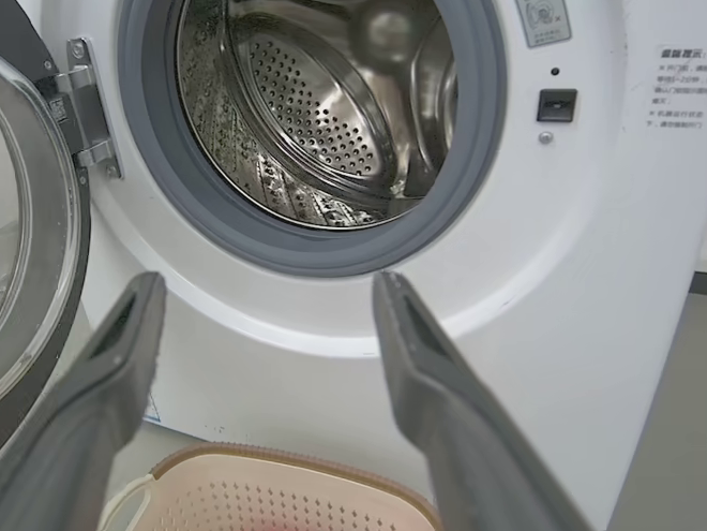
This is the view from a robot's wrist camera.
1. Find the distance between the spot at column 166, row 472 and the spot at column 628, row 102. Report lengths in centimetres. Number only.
50.7
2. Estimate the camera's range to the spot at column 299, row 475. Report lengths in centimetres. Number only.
54.5
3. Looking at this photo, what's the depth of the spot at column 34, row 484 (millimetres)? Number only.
62
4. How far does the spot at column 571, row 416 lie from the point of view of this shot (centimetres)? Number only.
49.4
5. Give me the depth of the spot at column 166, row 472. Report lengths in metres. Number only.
0.524
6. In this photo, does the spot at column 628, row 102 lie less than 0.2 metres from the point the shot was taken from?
No
